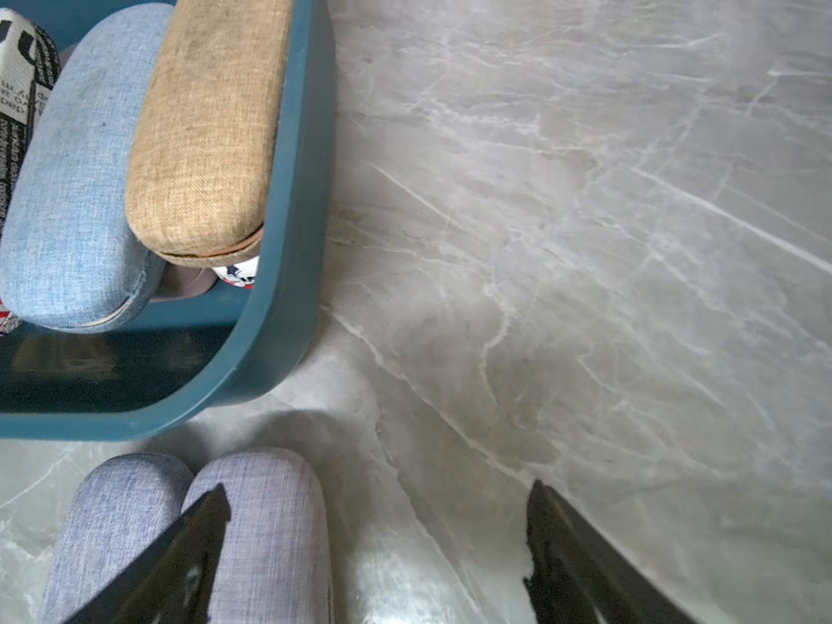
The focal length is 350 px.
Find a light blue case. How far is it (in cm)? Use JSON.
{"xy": [78, 274], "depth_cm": 13.1}
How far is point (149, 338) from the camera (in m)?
0.195
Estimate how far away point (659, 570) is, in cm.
12.2
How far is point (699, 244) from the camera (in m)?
0.145
